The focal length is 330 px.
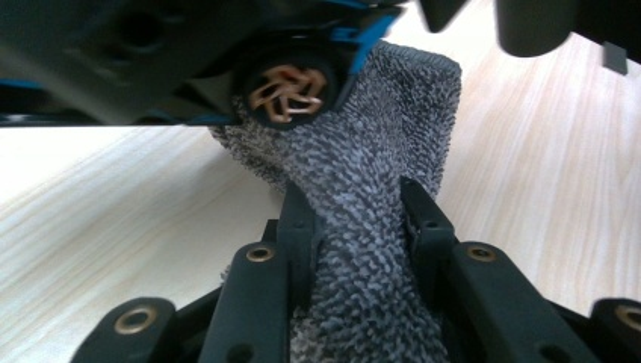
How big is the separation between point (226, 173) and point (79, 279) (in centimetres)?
7.4

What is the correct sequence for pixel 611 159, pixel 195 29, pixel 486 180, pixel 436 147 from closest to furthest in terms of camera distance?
pixel 195 29 < pixel 436 147 < pixel 486 180 < pixel 611 159

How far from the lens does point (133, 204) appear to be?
14.9 cm

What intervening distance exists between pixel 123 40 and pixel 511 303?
0.243 ft

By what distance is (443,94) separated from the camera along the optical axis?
0.381 feet

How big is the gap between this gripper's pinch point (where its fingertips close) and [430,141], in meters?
0.03

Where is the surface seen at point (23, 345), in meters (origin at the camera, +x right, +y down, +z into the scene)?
(-0.104, 0.058, 0.115)

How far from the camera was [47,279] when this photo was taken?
127mm

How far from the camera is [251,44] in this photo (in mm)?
62

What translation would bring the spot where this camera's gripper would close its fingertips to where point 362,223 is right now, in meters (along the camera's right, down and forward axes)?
(0.000, 0.003, -0.034)

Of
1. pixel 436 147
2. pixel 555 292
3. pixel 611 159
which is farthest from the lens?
pixel 611 159

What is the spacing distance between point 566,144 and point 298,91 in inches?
9.63

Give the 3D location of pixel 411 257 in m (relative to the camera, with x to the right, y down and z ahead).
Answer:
(0.022, 0.018, 0.077)

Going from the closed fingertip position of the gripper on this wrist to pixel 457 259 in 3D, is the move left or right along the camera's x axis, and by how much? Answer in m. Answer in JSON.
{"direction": "right", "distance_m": 0.019}

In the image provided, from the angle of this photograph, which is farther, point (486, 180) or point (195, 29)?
point (486, 180)

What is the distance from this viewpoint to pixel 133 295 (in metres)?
0.13

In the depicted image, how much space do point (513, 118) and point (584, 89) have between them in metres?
0.10

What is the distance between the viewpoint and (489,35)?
0.29 m

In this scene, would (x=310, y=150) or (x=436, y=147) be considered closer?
(x=310, y=150)

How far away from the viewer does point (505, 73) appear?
0.27 m

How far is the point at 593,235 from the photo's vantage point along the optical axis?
19.4cm

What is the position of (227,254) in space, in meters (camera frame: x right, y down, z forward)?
(-0.041, 0.033, 0.145)

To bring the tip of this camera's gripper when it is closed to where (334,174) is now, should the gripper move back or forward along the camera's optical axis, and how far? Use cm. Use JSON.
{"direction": "back", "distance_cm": 3.1}

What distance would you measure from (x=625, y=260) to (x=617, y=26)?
304 millimetres

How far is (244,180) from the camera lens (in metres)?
0.17

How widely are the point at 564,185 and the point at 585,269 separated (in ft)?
0.19

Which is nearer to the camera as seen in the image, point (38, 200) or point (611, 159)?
point (38, 200)
